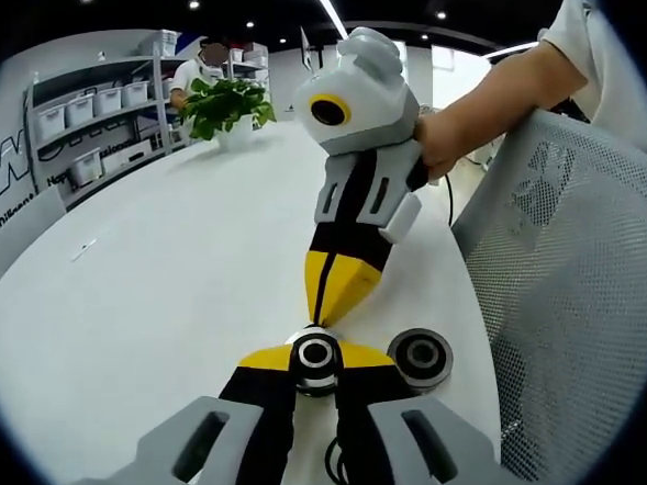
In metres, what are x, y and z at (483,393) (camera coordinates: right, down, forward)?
(0.102, 0.097, 0.099)

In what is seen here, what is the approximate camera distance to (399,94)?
0.120 m

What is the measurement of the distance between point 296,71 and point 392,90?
5.647 metres

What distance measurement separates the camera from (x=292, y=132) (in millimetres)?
1040

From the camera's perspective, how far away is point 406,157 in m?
0.135

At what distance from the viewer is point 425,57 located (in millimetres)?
3506

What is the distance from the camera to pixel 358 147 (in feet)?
0.528

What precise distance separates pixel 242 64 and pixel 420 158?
157.06 inches

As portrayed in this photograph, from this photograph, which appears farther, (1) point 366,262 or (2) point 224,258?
(2) point 224,258

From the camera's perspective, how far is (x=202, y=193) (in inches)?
16.23

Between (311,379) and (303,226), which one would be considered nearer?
(311,379)

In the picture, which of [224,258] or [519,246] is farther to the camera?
[224,258]

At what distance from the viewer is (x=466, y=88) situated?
3.532m

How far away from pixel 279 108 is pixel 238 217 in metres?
5.606

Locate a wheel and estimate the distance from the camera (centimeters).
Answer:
[315,357], 12.1 centimeters

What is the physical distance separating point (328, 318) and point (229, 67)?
3.813m

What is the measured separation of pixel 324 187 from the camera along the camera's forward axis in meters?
0.183

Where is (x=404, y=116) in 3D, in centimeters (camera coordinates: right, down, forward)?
(5.0, -7.8, 12.4)
